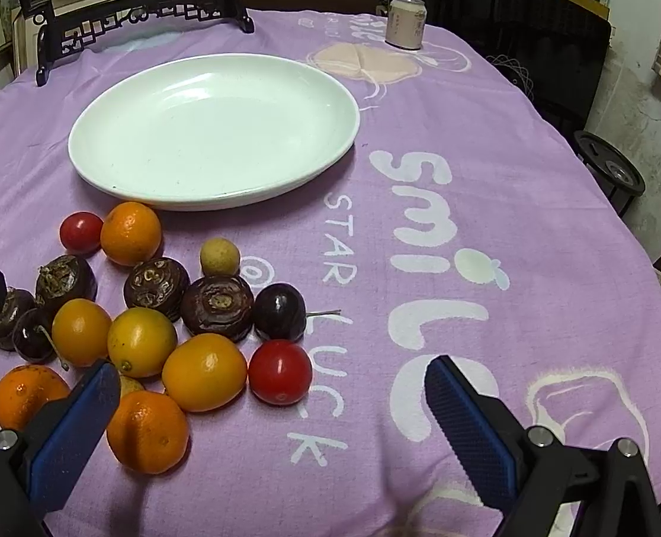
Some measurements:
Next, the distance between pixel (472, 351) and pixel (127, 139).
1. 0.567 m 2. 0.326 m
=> 2
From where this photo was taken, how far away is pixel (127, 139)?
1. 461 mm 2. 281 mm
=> 2
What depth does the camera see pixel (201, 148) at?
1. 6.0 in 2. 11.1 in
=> 2
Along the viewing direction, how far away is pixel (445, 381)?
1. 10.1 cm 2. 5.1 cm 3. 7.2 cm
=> 1
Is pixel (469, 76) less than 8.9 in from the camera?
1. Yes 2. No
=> 2
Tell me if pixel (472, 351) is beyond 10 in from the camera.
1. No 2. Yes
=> 1
